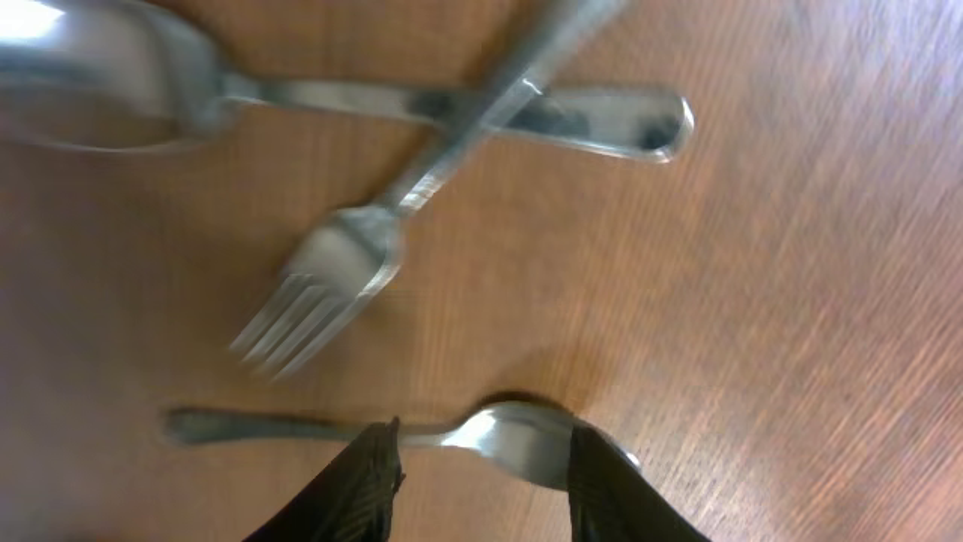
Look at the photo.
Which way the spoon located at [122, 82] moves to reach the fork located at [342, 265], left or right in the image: right.
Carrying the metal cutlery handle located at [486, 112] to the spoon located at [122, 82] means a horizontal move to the left in the frame.
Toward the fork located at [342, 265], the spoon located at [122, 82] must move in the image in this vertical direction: down.
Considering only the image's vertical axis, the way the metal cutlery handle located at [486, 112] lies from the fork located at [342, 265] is up.
